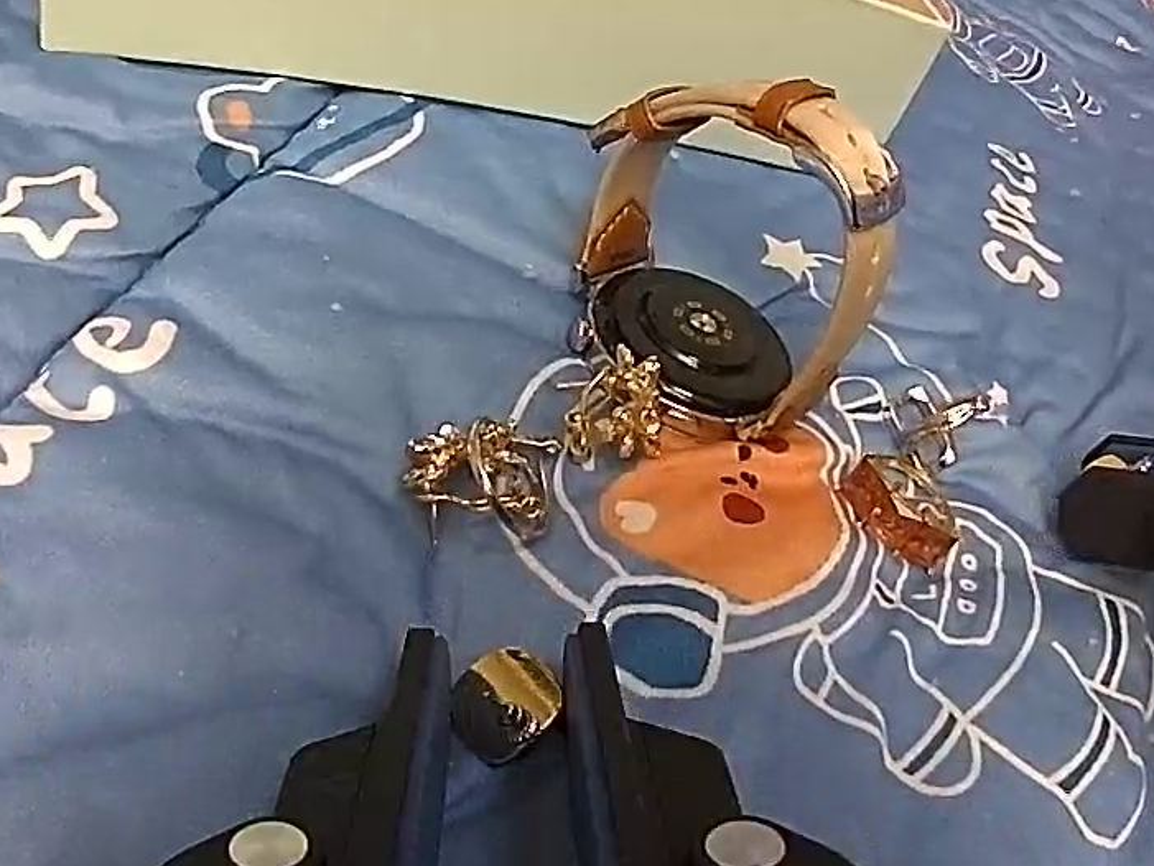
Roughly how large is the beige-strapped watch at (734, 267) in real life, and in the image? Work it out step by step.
Physical size ≈ 5.8 cm
Edge pixels: (714, 428), (759, 83)
Size in pixels = √((759 - 714)² + (428 - 83)²) = 348 px
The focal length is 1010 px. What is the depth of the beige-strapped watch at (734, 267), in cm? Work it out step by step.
Distance = focal length × physical size / size in pixels = 1010 × 5.8 / 348 = 16.8 cm
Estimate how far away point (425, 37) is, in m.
0.200
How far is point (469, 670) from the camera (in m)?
0.121
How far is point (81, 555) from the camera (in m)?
0.120
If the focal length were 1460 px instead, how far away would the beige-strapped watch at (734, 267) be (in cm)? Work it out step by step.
Distance = focal length × physical size / size in pixels = 1460 × 5.8 / 348 = 24.3 cm
